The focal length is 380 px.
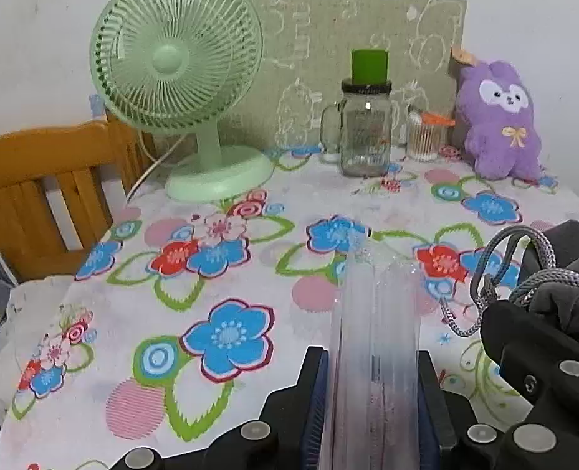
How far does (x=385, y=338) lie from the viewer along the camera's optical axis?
0.101 metres

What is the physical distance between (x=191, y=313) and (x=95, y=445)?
6.10 inches

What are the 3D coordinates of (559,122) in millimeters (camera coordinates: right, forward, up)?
(529, 611, 241)

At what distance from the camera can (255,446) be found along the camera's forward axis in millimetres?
70

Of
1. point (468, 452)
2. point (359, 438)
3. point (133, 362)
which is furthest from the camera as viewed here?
point (133, 362)

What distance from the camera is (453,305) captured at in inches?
12.75

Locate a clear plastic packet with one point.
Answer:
(373, 386)

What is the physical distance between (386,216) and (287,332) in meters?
0.214

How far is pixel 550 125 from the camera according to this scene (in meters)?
0.617

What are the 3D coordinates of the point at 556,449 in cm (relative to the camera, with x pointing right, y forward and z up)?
(3.8, 3.9, -3.2)

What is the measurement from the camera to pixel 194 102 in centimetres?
43.1

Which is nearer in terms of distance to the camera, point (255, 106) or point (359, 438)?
point (359, 438)

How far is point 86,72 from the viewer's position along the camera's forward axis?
0.605 meters

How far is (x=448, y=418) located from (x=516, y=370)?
0.072 ft

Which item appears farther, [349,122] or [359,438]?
[349,122]

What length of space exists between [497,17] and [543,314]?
65.5cm

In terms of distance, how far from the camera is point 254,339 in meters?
0.319

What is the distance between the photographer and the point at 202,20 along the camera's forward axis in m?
0.373
